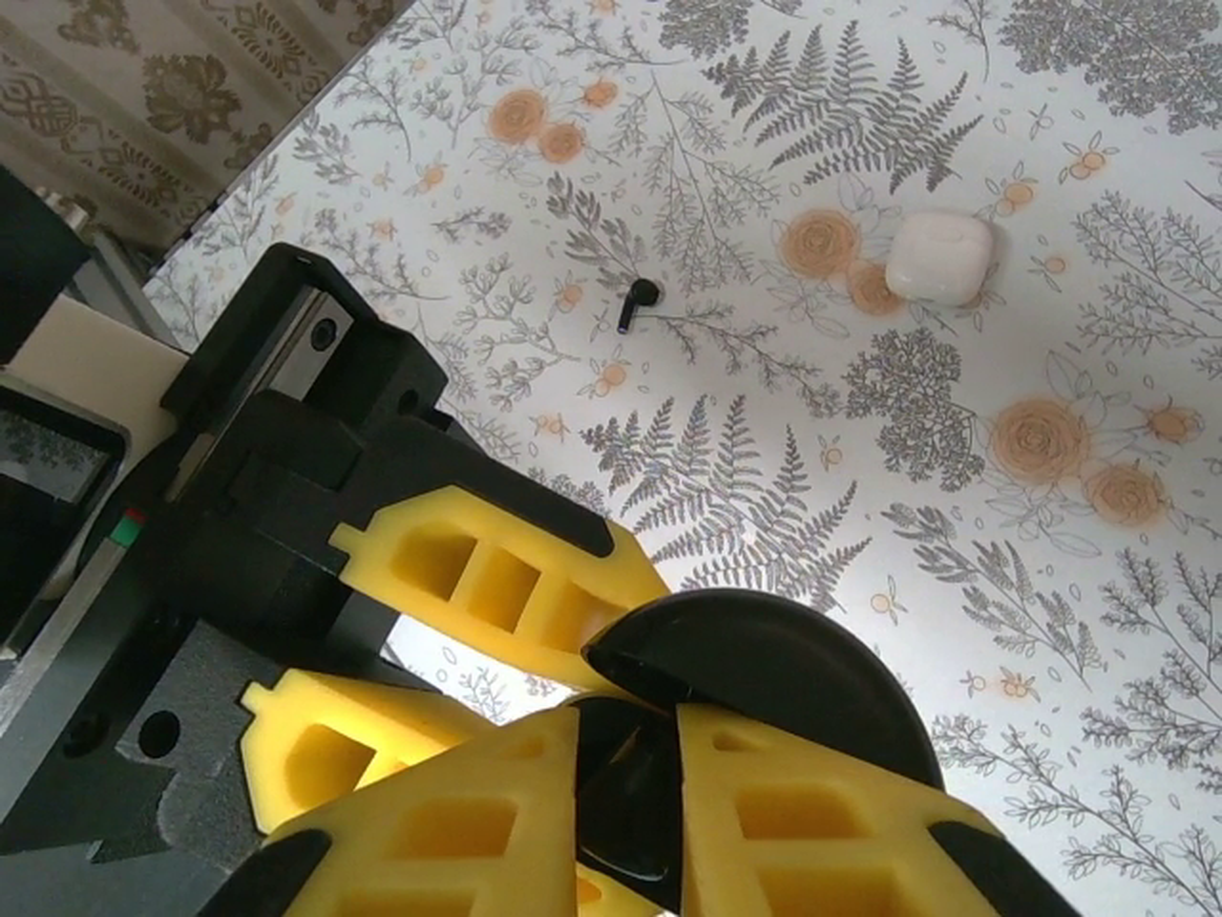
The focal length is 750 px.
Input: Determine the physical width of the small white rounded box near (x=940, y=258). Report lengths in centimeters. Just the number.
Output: 4.4
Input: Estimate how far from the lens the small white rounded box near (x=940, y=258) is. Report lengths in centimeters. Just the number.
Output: 35.6
